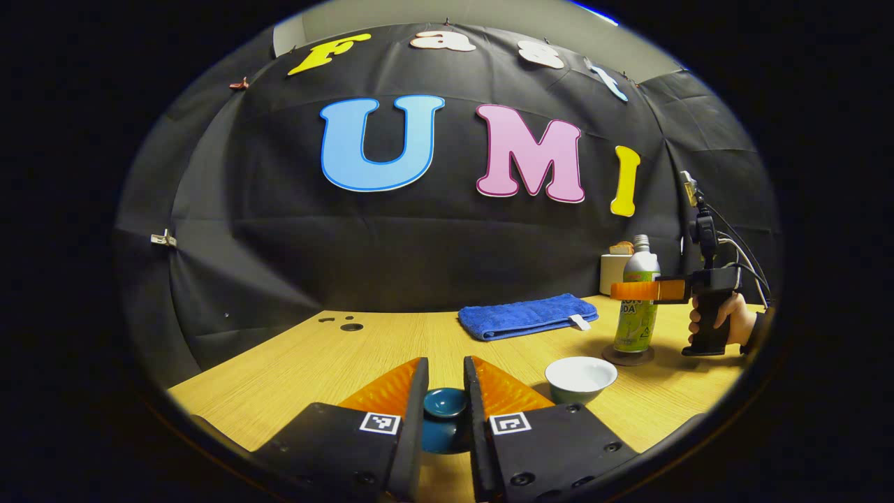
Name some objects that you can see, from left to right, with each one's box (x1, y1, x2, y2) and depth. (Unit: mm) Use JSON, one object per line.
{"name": "blue letter U", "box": [320, 95, 445, 192], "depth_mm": 457}
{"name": "blue towel", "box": [458, 293, 598, 341], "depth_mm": 450}
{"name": "pink letter M", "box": [476, 105, 585, 203], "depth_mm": 502}
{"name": "white box", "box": [599, 254, 632, 296], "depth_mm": 622}

